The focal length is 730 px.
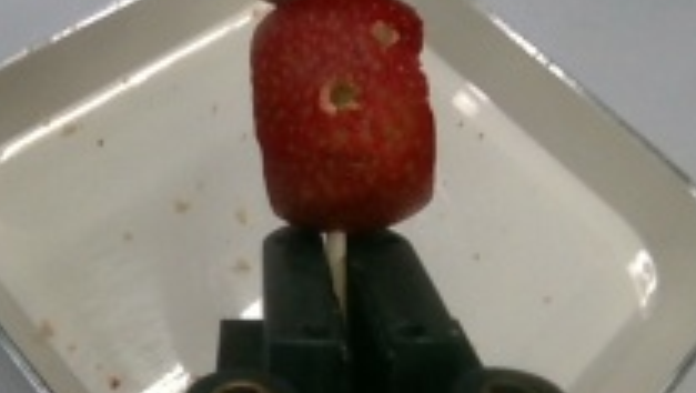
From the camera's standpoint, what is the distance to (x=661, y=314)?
0.19 m

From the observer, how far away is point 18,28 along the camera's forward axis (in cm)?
18.5

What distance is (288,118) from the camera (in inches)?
3.61

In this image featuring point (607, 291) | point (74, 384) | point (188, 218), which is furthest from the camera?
point (607, 291)

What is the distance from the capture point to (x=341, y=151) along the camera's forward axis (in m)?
0.09

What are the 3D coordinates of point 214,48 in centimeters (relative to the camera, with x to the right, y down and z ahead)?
(-3.6, -4.0, 19.6)

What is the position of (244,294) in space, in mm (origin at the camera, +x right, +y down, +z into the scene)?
(-23, 22, 160)

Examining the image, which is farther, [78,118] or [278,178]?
[78,118]

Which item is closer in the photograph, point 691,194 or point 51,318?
point 51,318

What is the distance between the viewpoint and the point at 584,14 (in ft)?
0.81

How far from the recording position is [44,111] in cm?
16.9

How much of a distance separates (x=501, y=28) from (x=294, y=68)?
125 millimetres

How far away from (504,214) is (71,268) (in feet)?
0.35

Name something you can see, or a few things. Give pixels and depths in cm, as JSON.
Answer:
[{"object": "dish", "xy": [48, 324], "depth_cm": 14.5}]

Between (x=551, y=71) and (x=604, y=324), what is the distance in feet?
0.22

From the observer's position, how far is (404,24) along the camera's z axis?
95 millimetres

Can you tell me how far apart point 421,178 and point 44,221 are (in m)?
0.10

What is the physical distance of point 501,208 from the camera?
7.59 inches
